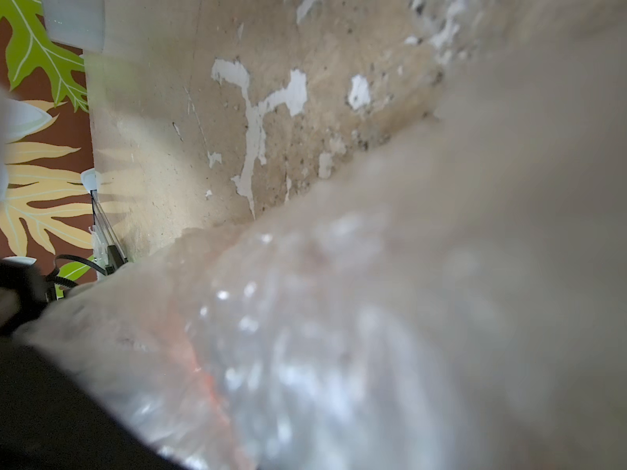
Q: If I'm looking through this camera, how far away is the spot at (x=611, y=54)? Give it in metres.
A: Estimated at 0.045 m.
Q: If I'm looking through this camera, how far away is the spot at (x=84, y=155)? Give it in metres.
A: Estimated at 0.489 m.
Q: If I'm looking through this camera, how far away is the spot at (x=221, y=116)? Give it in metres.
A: Estimated at 0.131 m.
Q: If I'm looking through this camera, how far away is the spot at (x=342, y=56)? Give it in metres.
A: Estimated at 0.079 m.
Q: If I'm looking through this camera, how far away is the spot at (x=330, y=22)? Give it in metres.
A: Estimated at 0.080 m.
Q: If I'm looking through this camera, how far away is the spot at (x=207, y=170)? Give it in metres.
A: Estimated at 0.149 m.
